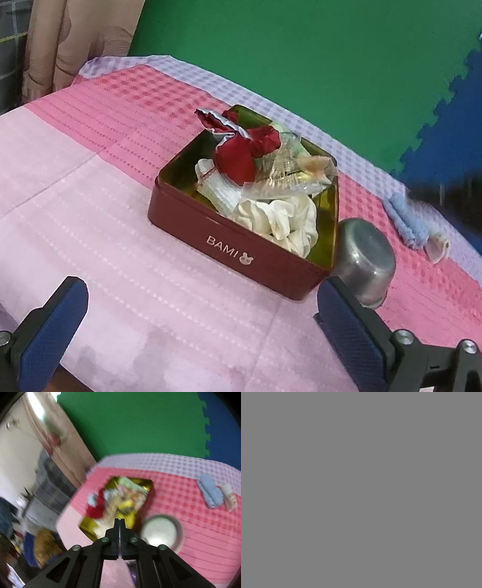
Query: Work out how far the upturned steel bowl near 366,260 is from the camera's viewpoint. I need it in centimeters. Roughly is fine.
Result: ~27 cm.
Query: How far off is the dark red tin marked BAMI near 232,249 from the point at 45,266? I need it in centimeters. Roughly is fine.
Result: ~15 cm.
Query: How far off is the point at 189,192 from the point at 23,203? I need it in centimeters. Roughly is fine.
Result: ~17 cm.
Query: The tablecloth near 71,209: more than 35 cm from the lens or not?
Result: No.
